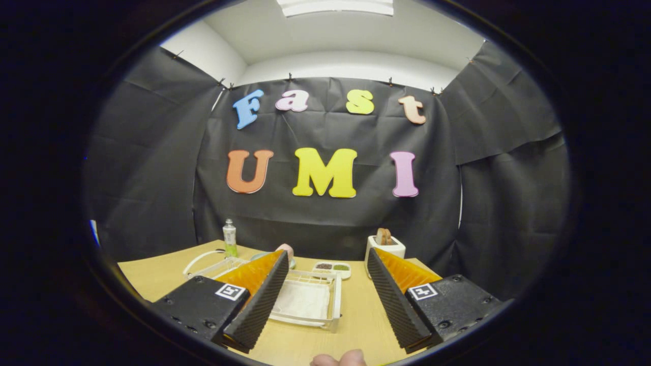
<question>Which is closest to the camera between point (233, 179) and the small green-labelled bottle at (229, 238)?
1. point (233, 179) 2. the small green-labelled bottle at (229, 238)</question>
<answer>2. the small green-labelled bottle at (229, 238)</answer>
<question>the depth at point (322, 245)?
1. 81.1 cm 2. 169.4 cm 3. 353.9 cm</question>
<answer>1. 81.1 cm</answer>
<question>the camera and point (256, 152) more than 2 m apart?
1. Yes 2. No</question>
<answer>2. No</answer>
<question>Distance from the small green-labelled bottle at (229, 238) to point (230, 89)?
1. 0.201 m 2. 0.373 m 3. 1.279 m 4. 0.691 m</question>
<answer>3. 1.279 m</answer>
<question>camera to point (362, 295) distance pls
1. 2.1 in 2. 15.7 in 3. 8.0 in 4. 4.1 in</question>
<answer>2. 15.7 in</answer>
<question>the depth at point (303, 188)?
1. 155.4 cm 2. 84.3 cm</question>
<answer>2. 84.3 cm</answer>
